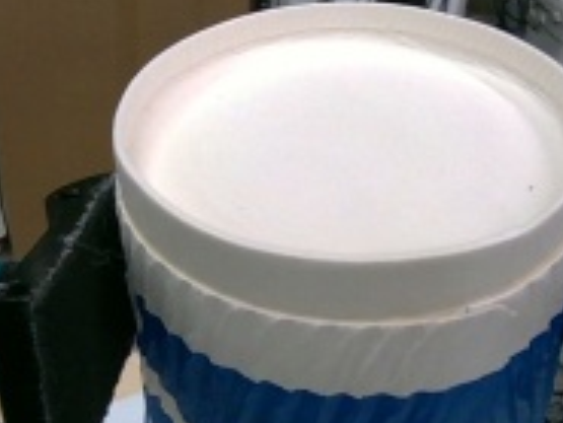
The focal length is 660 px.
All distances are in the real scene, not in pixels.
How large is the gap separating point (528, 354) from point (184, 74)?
2.35 inches

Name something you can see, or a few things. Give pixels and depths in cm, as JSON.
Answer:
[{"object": "cup", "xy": [354, 345], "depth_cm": 7.0}]

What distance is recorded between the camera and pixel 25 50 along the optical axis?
1.823 m

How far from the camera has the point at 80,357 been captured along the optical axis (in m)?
0.081

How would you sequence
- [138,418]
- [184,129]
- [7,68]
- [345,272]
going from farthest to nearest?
[7,68] → [138,418] → [184,129] → [345,272]

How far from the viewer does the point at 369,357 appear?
0.231 ft

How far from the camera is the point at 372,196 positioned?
0.255ft

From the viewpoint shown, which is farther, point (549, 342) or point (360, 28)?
point (360, 28)

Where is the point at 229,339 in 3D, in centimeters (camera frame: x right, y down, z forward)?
(-0.6, 1.4, 7.4)

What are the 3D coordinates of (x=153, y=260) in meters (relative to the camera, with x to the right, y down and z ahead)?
(-0.015, 0.006, 0.078)

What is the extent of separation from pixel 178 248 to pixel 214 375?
0.016 metres

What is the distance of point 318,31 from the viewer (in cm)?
10.6

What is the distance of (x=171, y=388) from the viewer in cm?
8.5

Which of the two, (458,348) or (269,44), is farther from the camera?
(269,44)

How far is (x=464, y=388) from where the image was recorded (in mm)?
75

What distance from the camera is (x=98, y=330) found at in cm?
8.6

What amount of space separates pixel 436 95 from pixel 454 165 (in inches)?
0.62

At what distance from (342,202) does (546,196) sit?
2.4 centimetres
